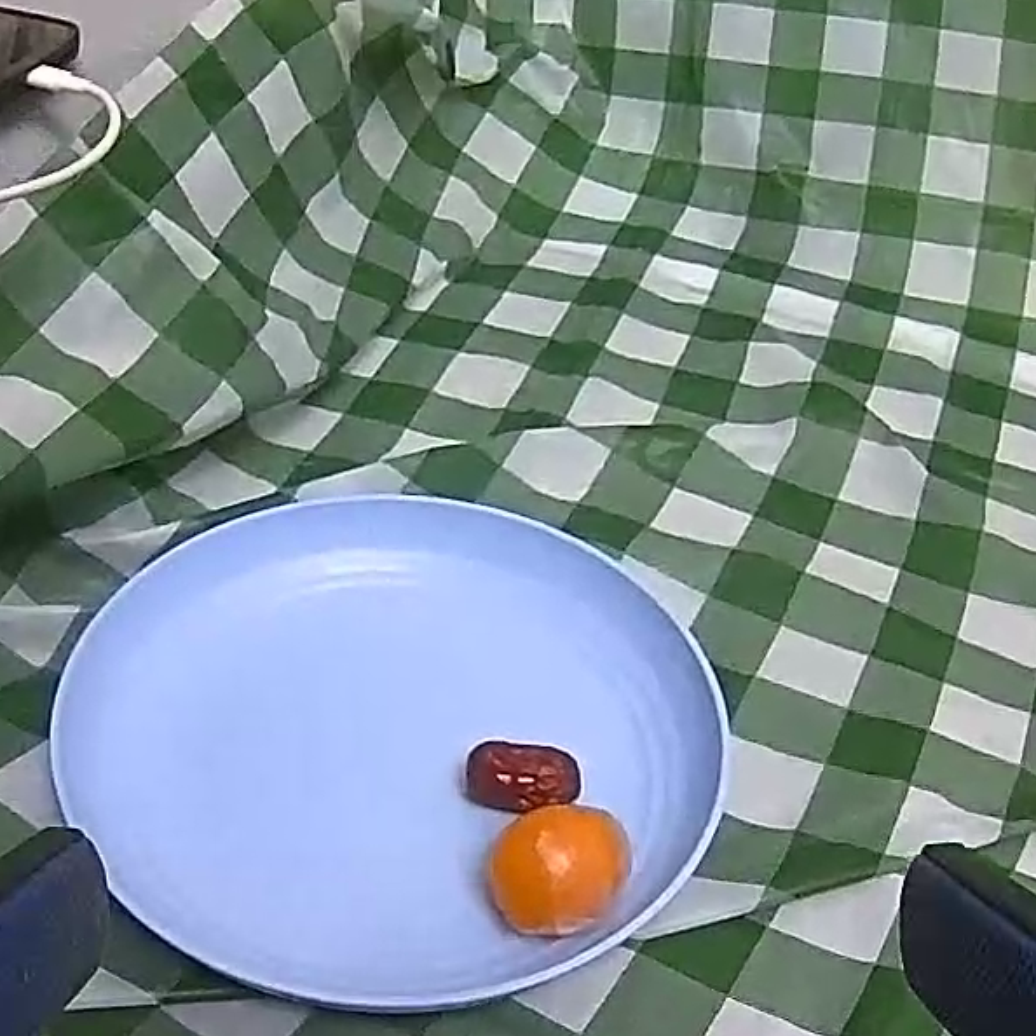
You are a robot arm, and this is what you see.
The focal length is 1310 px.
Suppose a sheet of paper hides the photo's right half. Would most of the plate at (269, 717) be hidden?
No.
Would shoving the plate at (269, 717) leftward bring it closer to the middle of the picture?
No.
